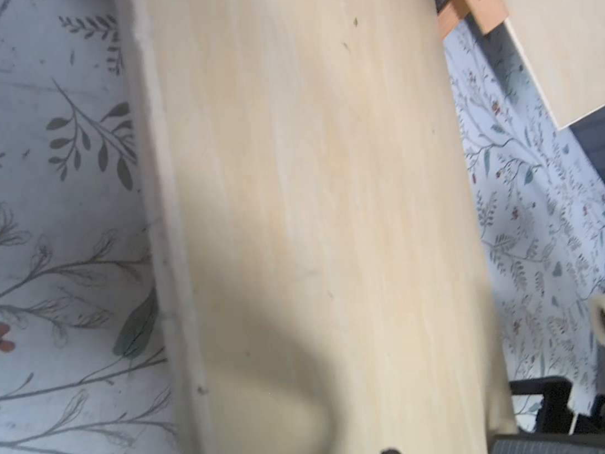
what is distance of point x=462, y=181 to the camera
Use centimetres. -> 28.8
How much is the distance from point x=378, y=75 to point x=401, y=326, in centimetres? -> 11.0
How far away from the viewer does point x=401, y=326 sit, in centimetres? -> 15.0
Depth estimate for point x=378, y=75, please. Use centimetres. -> 18.3
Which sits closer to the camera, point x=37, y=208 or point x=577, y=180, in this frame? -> point x=37, y=208
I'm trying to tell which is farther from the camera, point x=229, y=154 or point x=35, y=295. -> point x=35, y=295
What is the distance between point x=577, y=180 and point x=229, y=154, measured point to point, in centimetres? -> 59.8
